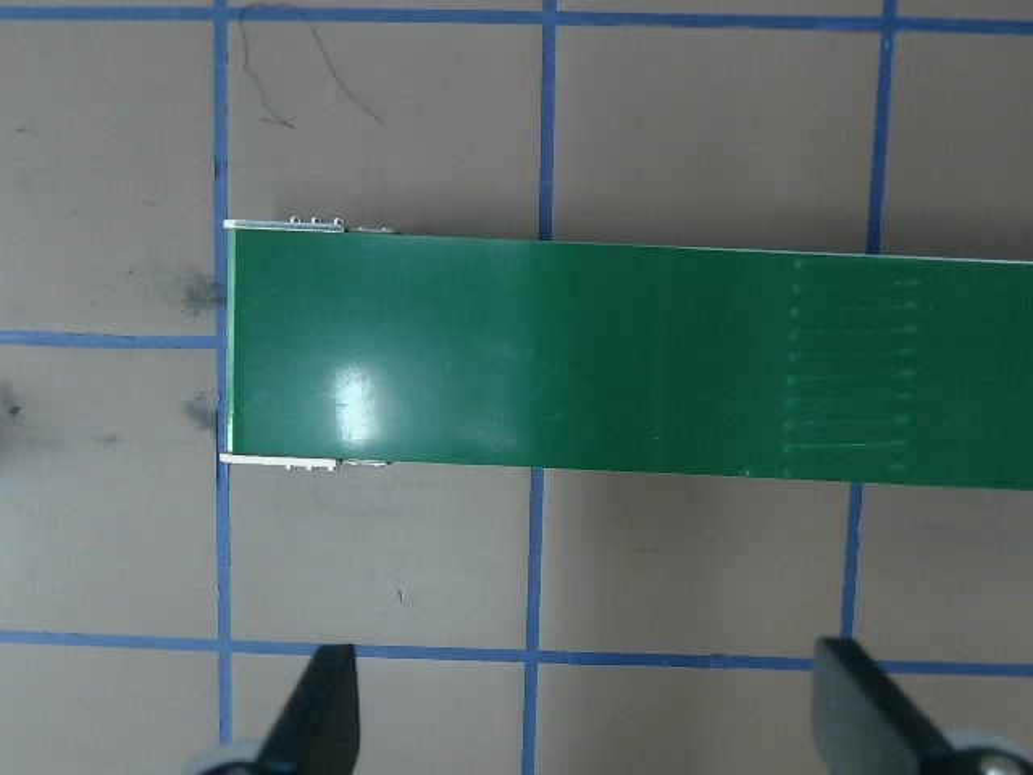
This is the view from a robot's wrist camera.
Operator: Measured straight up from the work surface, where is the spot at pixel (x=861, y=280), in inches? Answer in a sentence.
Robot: Measured up from the work surface, the spot at pixel (x=861, y=280) is at 2.6 in.
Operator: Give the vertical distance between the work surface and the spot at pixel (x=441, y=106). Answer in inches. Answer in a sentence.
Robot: Measured up from the work surface, the spot at pixel (x=441, y=106) is at 0.0 in.
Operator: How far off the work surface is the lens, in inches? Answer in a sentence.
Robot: The camera is 22.0 in above the work surface.
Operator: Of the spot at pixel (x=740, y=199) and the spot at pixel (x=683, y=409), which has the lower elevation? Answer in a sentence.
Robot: The one that's lower is the spot at pixel (x=740, y=199).
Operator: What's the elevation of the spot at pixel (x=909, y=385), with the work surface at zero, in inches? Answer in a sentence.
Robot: Measured up from the work surface, the spot at pixel (x=909, y=385) is at 2.6 in.
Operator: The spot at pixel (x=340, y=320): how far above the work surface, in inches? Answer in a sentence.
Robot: Relative to the work surface, the height of the spot at pixel (x=340, y=320) is 2.7 in.
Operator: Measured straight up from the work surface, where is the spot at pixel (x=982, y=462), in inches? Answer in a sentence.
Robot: Measured up from the work surface, the spot at pixel (x=982, y=462) is at 2.6 in.
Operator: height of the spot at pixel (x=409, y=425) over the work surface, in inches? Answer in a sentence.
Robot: Relative to the work surface, the height of the spot at pixel (x=409, y=425) is 2.6 in.
